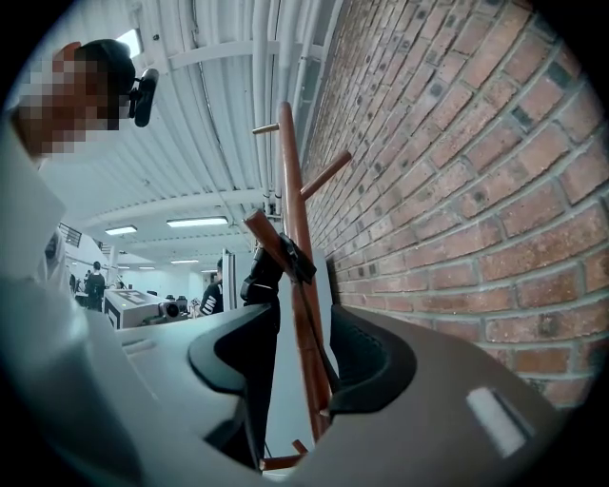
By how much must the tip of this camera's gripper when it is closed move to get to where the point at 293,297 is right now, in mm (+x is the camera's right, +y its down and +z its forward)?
(-6, 8, 45)

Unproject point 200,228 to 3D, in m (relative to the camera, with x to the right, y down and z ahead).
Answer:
(-2.719, -0.327, 3.236)

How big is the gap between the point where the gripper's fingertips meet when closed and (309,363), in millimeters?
88

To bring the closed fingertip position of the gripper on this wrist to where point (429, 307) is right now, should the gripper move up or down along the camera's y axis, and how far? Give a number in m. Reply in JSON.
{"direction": "down", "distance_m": 0.103}

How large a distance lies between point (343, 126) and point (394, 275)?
2.143ft

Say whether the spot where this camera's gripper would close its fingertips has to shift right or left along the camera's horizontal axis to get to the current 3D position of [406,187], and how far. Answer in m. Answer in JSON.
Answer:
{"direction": "right", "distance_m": 0.263}

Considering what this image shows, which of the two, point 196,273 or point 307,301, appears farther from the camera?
point 196,273

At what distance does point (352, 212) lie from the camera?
1.904ft

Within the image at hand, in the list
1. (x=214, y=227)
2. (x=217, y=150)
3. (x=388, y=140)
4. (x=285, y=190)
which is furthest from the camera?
(x=214, y=227)

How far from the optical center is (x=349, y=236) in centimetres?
62.3

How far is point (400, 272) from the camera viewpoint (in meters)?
0.354

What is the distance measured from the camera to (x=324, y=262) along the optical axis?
779mm

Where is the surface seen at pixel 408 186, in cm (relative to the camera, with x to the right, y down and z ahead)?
(25.7, -13.6, 30.0)

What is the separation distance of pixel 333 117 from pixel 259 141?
738 millimetres

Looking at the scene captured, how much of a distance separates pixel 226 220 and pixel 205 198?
52.2cm

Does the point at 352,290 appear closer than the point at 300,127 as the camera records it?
Yes

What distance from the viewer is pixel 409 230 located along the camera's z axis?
316mm

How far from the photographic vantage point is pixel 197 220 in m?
2.112

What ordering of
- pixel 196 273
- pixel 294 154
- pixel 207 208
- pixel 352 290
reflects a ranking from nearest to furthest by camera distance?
pixel 294 154, pixel 352 290, pixel 207 208, pixel 196 273

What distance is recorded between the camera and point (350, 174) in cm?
55.6

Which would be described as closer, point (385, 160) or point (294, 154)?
point (294, 154)

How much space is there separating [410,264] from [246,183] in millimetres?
2344

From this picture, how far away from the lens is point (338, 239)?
2.442 ft

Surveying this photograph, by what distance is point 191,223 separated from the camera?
2108 millimetres

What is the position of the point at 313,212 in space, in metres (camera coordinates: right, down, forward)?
(0.068, -0.236, 1.160)

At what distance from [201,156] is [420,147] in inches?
83.26

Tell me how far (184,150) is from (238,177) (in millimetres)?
834
